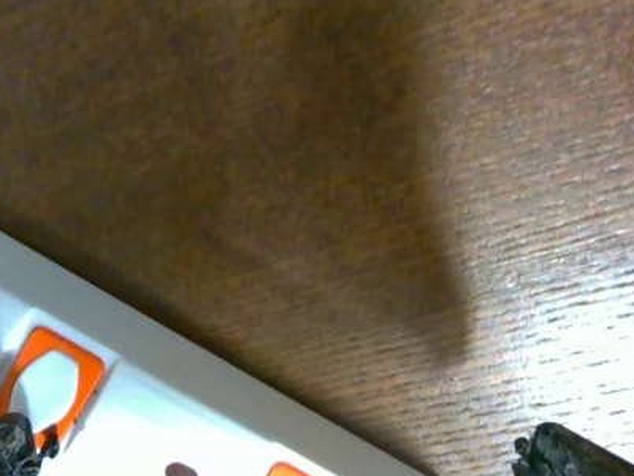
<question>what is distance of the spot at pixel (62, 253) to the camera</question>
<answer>Maybe 11.2 cm.</answer>
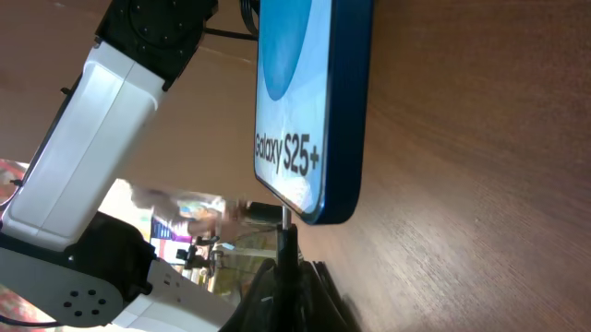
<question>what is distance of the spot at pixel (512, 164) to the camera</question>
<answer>Maybe 28.6 cm.</answer>
